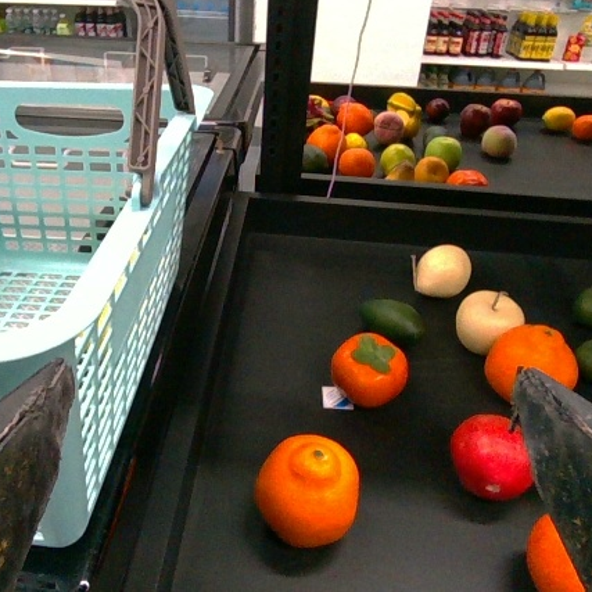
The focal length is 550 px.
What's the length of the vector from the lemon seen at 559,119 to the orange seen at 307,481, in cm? 147.1
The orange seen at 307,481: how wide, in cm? 8.8
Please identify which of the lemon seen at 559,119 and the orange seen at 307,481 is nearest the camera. orange
